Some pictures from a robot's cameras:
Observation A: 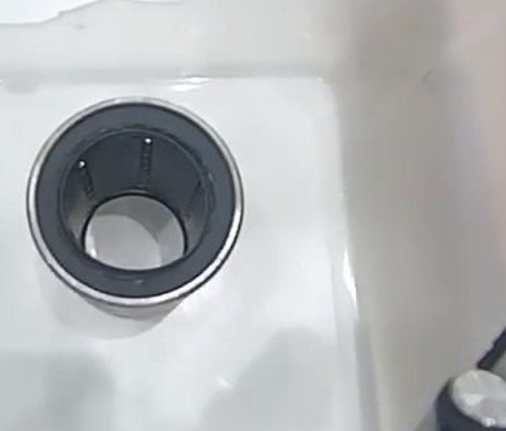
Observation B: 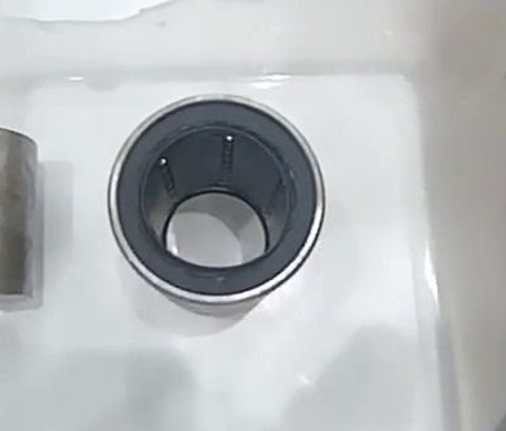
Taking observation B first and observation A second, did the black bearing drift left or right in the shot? left
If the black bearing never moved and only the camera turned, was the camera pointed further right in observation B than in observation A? no
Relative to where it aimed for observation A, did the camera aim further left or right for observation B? left
